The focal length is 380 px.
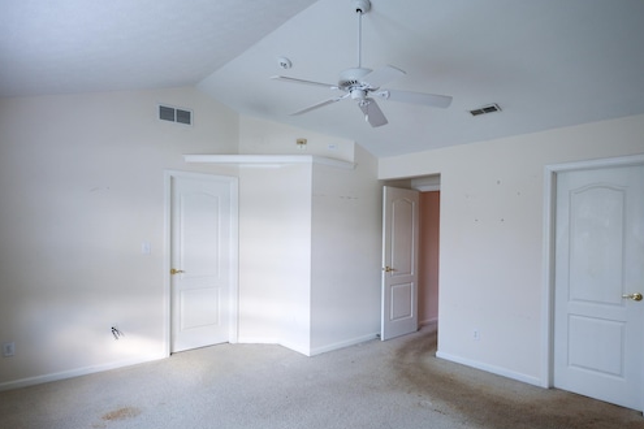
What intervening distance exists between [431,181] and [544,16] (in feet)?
9.92

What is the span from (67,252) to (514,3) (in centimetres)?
411

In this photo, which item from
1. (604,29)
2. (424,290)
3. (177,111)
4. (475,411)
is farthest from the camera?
(424,290)

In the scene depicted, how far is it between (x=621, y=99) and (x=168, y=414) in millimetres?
4163

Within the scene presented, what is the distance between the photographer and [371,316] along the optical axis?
4.91 metres

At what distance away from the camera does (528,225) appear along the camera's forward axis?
11.5ft

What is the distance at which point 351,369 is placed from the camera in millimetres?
3835

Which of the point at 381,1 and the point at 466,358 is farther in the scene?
the point at 466,358

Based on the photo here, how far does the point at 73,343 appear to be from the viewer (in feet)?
12.3

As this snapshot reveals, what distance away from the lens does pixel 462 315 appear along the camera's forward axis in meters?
4.00

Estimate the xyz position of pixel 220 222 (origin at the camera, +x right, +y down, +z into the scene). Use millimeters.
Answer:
(-1204, 112, 4721)

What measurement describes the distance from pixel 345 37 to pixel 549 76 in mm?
1513

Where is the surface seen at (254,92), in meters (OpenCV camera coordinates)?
(-0.70, -1.27, 4.20)

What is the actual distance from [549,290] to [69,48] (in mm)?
4245

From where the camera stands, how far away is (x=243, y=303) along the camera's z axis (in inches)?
189

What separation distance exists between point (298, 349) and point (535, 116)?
11.2ft

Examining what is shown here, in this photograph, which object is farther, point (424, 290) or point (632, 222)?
point (424, 290)

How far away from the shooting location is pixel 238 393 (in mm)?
3313

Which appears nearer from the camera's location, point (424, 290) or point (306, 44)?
point (306, 44)

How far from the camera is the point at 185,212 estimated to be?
14.7ft

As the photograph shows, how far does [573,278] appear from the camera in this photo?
3303 mm

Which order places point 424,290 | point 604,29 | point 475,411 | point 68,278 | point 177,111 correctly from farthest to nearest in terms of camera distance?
point 424,290 → point 177,111 → point 68,278 → point 475,411 → point 604,29

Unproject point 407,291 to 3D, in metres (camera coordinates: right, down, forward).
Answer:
(1.20, 1.08, 5.20)
